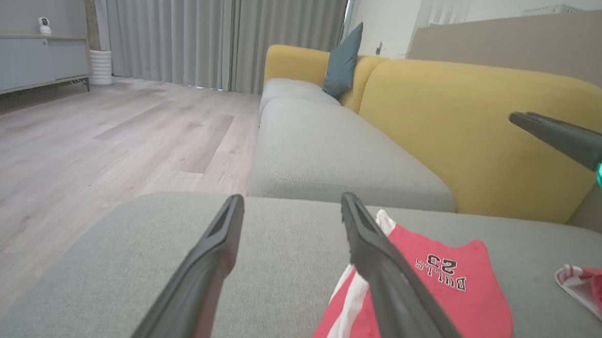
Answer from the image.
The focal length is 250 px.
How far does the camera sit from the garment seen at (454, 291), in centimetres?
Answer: 27.7 cm
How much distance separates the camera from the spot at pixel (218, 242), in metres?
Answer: 0.073 m
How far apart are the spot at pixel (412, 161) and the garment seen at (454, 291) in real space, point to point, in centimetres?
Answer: 61.9 cm
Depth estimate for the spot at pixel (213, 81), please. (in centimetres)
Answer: 345.0 cm
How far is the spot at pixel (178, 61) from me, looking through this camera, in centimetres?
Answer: 329.9 cm
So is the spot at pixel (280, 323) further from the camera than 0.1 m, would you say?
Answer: Yes
